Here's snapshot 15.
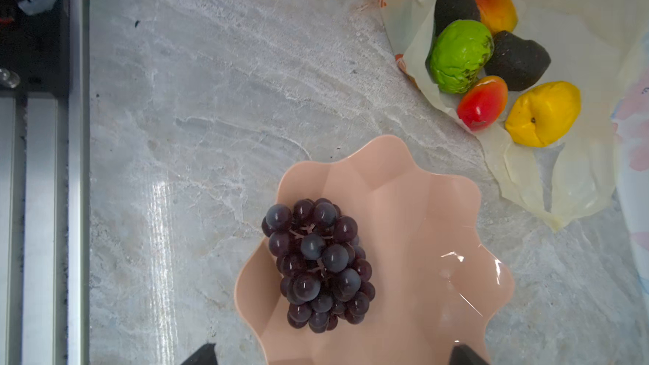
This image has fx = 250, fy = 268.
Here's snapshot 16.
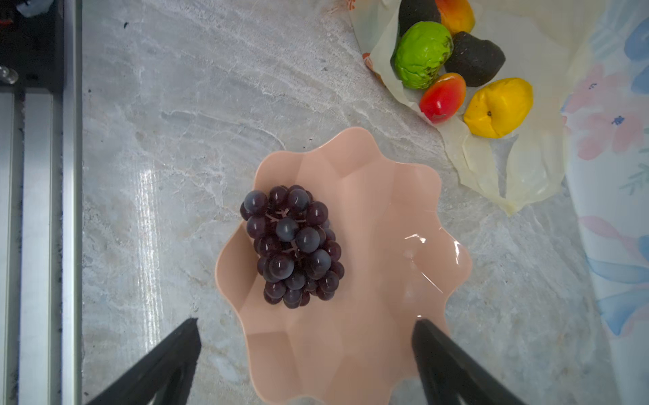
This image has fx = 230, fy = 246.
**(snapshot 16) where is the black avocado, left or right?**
Right

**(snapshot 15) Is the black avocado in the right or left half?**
Right

